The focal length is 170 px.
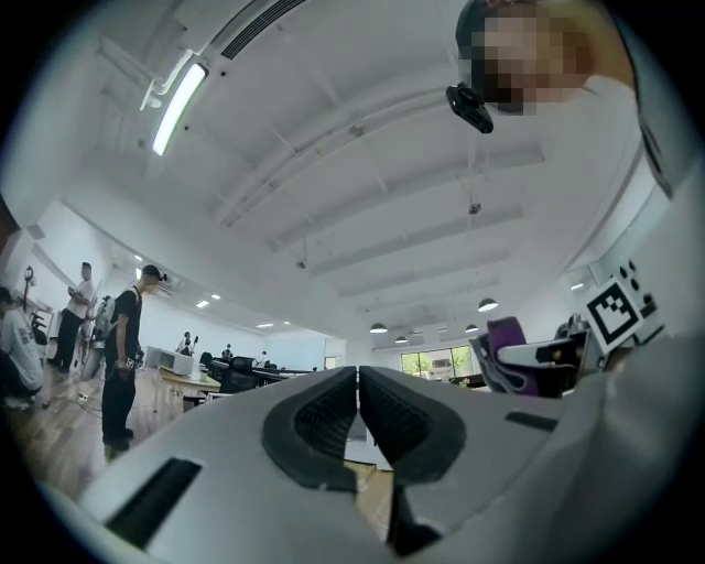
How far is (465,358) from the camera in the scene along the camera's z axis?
5.487 m

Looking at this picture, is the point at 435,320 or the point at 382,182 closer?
the point at 382,182

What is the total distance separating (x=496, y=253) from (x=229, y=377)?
6.012 meters

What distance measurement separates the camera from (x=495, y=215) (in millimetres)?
2706

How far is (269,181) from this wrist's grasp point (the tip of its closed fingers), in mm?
2659

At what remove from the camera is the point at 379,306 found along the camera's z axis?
5921 mm

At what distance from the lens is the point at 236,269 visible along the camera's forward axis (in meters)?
2.873

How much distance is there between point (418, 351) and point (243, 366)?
244.17 inches

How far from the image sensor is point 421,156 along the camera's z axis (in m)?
1.925

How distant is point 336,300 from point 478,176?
16.383 feet

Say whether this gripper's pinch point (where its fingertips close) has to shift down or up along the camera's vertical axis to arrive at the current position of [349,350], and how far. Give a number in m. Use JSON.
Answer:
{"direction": "down", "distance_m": 2.444}

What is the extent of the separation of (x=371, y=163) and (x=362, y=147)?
10.37 inches

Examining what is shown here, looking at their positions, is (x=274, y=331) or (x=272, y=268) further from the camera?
(x=274, y=331)

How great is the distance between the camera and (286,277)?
4038 millimetres

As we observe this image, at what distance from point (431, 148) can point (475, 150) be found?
702 mm

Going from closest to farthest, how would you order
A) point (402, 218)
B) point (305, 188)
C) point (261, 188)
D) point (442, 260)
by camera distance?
point (261, 188) < point (305, 188) < point (402, 218) < point (442, 260)

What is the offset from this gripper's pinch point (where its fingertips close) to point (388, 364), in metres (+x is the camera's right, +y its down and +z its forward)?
(1.436, 3.394, 6.331)

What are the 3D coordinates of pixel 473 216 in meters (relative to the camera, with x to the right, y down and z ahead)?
(2.447, -1.348, 2.837)

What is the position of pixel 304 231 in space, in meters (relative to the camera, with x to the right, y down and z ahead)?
(-0.987, -1.008, 3.168)

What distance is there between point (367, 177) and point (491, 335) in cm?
265.9

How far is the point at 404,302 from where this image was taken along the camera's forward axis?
562.5 centimetres

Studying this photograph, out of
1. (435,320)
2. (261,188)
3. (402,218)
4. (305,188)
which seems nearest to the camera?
(261,188)

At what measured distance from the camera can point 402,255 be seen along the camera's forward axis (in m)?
3.960

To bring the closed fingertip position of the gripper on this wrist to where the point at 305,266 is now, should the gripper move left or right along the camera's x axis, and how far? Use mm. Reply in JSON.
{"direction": "left", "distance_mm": 896}

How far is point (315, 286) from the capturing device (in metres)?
4.807

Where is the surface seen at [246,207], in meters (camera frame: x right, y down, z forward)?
(-1.836, -1.273, 2.397)

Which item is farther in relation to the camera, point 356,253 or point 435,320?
point 435,320
